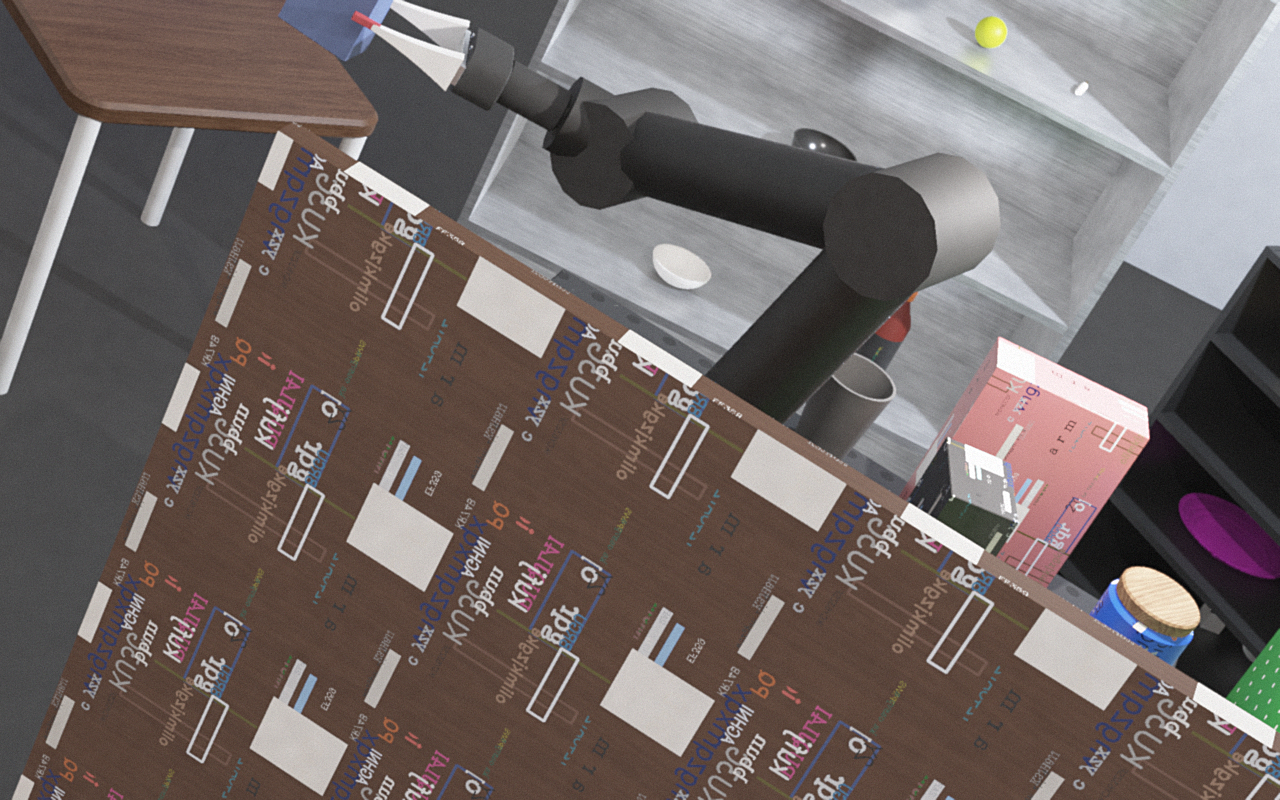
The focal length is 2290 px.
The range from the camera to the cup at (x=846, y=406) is 224 cm.
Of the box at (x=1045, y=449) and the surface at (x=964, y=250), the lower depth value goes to the surface at (x=964, y=250).
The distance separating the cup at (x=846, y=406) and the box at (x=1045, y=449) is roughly 20 cm.
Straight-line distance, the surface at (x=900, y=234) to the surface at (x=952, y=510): 32 cm.
